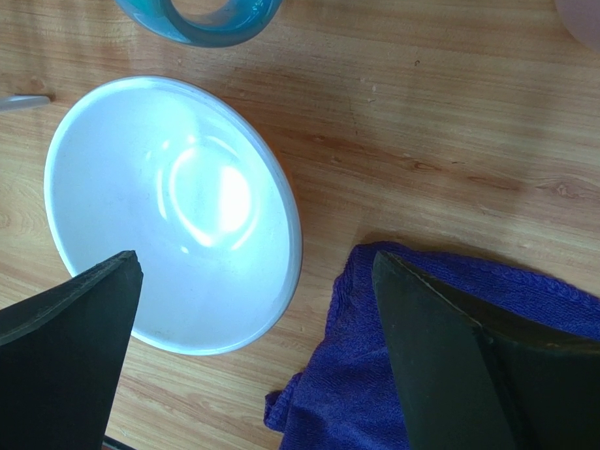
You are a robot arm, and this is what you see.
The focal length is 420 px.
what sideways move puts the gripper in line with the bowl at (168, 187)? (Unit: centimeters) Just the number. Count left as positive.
+4.5
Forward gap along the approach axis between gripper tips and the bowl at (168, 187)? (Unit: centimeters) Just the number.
6.6
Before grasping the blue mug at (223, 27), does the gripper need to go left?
yes
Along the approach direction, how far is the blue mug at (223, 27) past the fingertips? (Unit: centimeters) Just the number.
5.1
